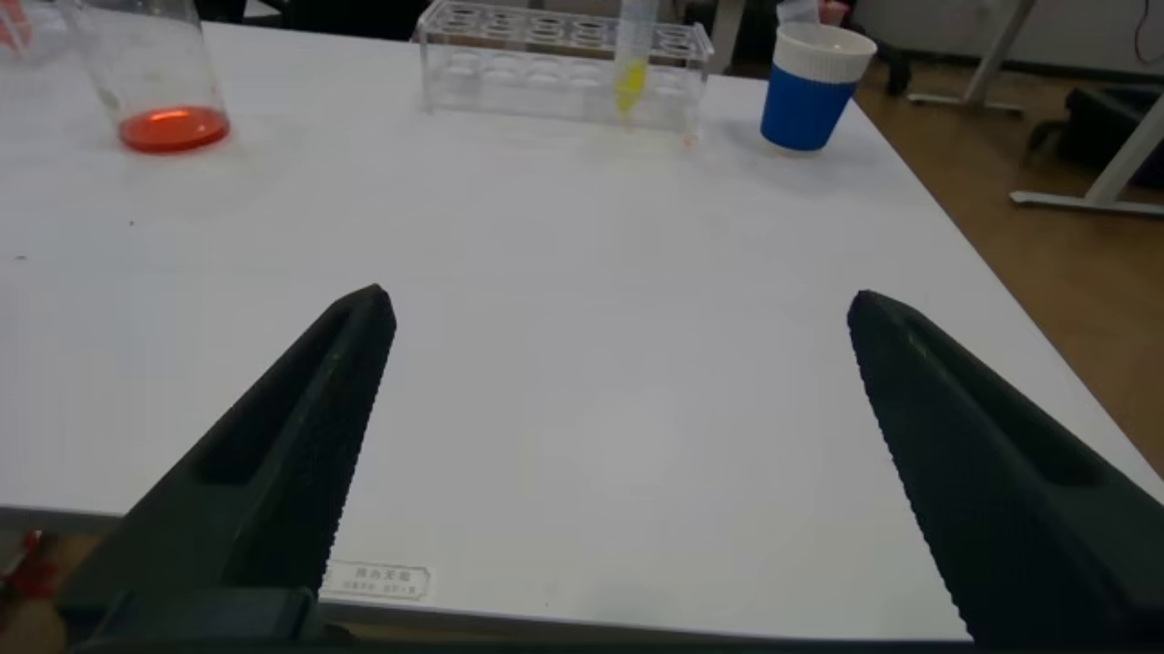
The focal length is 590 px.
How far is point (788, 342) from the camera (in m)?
0.34
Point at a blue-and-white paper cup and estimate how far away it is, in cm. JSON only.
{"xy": [822, 57], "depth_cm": 44.5}
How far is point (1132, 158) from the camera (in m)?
1.92
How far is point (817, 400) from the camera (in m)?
0.31
